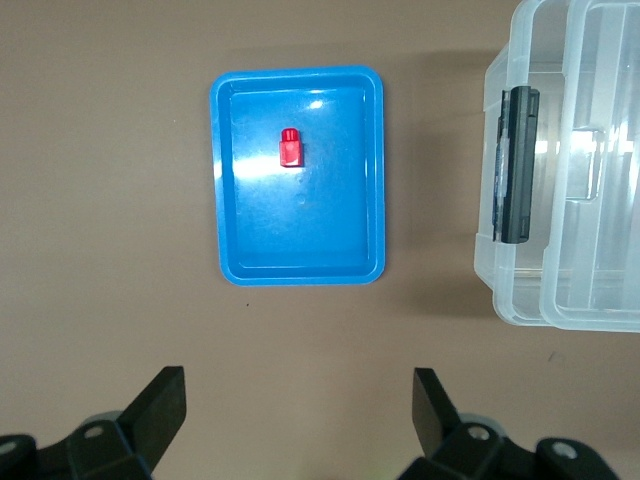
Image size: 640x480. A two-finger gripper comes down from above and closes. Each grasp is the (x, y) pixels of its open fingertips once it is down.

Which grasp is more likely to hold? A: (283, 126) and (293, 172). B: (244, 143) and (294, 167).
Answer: A

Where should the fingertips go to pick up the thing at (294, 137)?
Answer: [[274, 149], [308, 148]]

